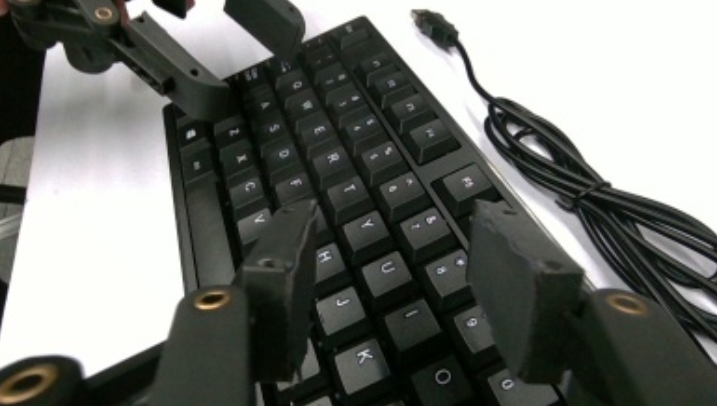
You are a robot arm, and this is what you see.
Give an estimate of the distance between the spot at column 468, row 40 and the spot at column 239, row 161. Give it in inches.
The distance is about 5.8 inches.

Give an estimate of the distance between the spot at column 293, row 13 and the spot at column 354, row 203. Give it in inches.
The distance is about 3.6 inches.

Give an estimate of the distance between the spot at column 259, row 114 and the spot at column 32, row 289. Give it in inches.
The distance is about 5.4 inches.

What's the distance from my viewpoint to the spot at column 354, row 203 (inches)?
Roughly 6.1 inches.

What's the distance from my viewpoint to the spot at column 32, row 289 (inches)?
Looks like 7.4 inches.

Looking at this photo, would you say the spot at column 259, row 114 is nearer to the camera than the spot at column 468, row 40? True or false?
True

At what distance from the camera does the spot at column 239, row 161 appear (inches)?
About 7.3 inches.

